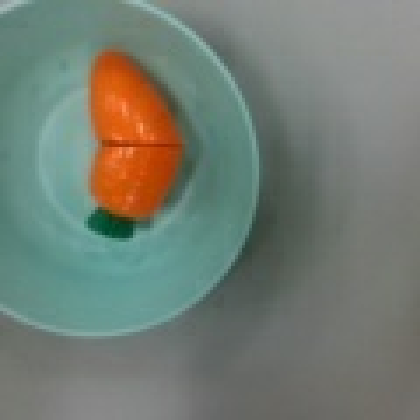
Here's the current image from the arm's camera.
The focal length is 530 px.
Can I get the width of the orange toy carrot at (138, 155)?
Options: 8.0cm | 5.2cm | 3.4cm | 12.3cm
3.4cm
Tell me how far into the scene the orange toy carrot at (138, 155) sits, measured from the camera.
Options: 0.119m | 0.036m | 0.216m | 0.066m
0.216m
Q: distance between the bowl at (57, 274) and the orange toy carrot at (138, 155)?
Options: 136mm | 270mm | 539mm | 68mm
68mm
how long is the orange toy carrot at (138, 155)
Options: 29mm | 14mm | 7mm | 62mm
62mm
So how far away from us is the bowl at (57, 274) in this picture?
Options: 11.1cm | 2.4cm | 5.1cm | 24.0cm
24.0cm
